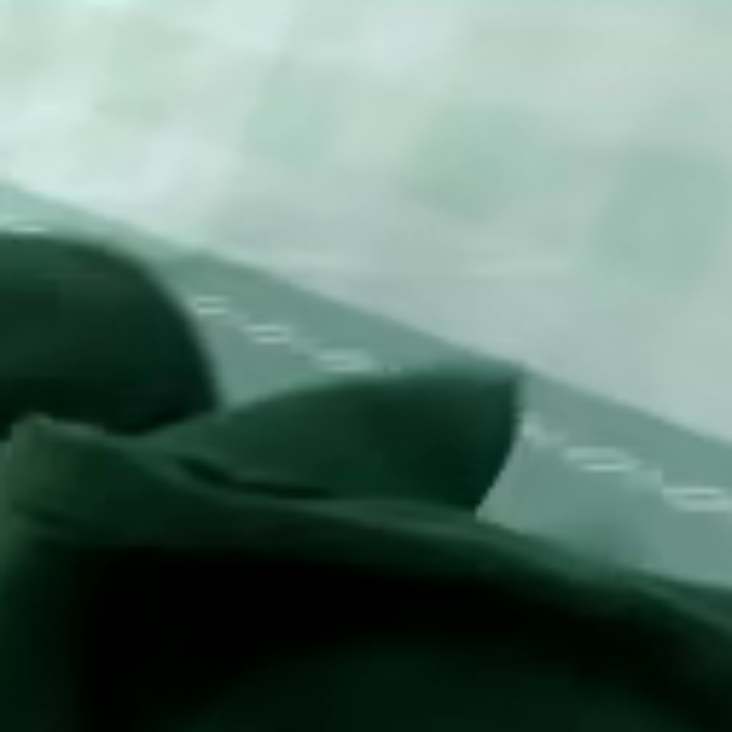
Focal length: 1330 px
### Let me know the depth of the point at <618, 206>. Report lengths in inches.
17.6in.

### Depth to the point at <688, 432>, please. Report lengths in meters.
0.419m.

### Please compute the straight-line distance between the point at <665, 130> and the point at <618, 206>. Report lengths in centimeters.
2.7cm.

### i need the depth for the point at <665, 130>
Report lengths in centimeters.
44.6cm.

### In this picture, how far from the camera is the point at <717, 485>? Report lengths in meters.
0.410m.

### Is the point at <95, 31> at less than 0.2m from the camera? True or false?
False.

